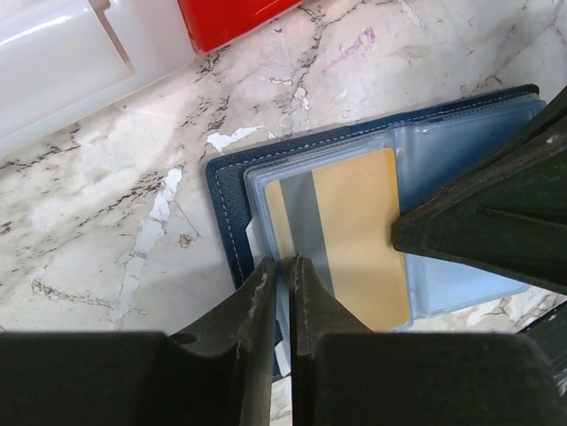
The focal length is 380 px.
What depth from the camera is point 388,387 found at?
0.03 meters

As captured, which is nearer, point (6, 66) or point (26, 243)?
point (6, 66)

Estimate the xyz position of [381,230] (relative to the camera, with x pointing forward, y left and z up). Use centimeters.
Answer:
(15.8, -4.1, -0.7)

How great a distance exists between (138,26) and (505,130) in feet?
0.50

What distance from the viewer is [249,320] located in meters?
0.08

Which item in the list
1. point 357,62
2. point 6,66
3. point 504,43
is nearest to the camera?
point 6,66

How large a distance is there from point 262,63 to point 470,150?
0.10m

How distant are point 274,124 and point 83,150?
0.06m

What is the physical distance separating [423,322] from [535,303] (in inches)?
3.52

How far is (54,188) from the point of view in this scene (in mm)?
125

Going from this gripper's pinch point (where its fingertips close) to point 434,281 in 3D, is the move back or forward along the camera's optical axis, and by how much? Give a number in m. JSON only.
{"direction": "forward", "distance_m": 0.028}

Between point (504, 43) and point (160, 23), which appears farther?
point (504, 43)

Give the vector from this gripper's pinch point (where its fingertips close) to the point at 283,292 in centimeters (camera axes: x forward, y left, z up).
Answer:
(0.2, 0.2, -1.1)

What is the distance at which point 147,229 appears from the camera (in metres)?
0.14

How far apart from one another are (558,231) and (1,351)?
0.15 meters

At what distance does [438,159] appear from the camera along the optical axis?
0.16 m

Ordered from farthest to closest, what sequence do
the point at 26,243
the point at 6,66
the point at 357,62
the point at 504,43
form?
1. the point at 504,43
2. the point at 357,62
3. the point at 26,243
4. the point at 6,66

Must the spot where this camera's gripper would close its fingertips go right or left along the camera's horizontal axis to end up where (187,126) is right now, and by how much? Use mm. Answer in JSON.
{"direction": "left", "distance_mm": 34}

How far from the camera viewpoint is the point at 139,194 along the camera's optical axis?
134mm

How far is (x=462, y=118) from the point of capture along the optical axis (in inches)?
6.19

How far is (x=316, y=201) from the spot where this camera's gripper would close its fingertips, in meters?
0.03

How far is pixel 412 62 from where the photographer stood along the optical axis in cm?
15.5

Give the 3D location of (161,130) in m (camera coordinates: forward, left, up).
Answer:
(0.131, 0.040, 0.027)

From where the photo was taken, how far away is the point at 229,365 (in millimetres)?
47

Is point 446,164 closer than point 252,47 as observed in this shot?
No

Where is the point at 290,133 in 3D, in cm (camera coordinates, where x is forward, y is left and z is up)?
(14.6, -0.3, 3.0)

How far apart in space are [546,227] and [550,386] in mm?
121
